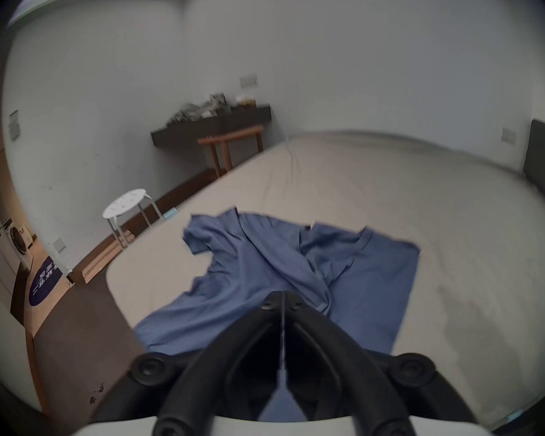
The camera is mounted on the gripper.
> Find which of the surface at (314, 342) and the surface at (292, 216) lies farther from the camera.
the surface at (292, 216)
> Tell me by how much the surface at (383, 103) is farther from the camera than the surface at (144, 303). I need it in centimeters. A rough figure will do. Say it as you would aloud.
sixty-seven centimetres
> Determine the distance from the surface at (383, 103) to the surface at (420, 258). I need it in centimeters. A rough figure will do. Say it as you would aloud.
one hundred nineteen centimetres
